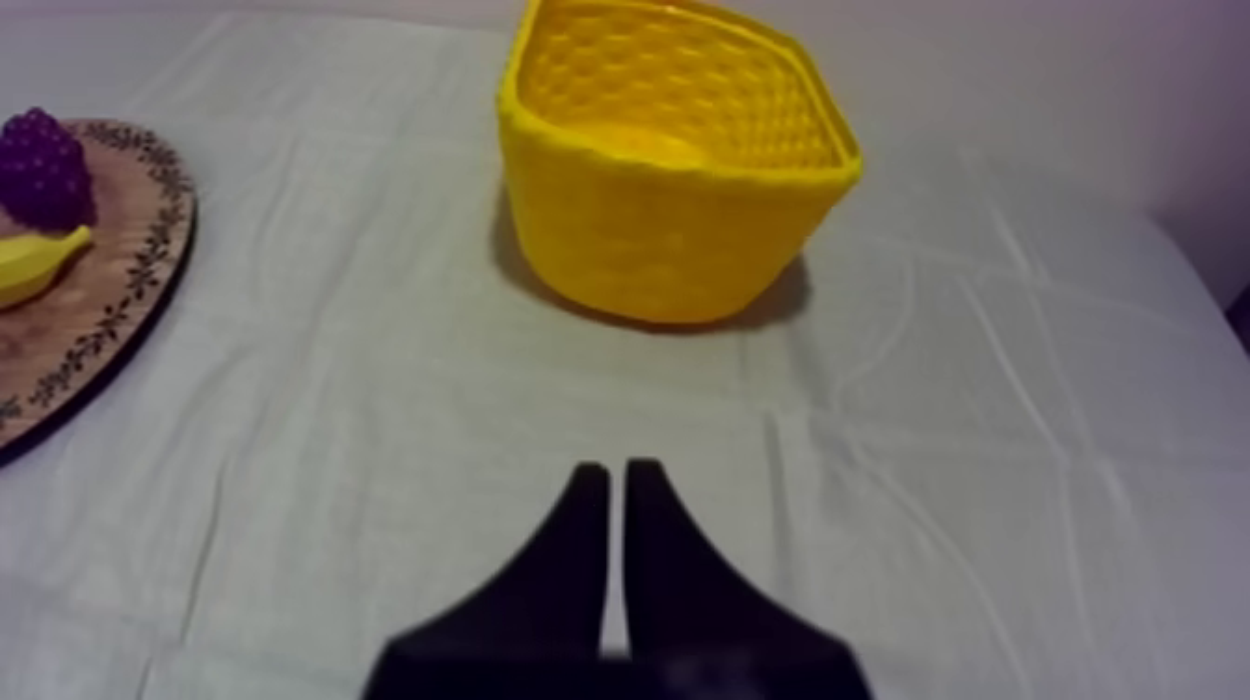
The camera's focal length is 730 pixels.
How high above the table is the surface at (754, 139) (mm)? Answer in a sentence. Its height is 36 mm.
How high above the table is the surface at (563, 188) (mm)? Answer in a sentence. Its height is 80 mm.
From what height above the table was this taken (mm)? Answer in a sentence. The camera is at 259 mm.
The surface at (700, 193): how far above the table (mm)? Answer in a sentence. It's 95 mm up.
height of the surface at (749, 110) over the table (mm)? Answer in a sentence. It's 48 mm up.
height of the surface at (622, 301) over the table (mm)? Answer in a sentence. It's 17 mm up.
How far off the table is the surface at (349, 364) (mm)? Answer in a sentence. It's 0 mm up.
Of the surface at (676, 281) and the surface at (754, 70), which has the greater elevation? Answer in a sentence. It's the surface at (754, 70).
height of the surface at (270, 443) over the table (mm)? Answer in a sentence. It's 0 mm up.
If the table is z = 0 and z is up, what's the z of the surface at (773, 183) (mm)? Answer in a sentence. It's 104 mm up.
